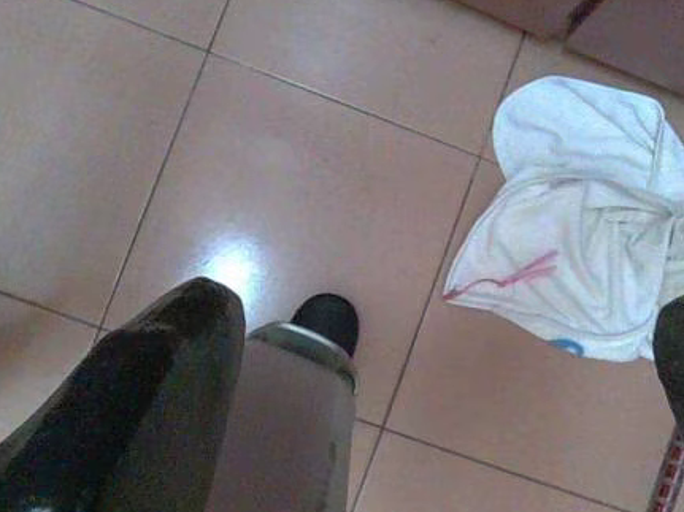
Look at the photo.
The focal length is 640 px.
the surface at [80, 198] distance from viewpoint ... 65 cm
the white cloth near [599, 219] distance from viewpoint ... 65 cm
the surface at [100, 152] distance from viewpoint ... 65 cm
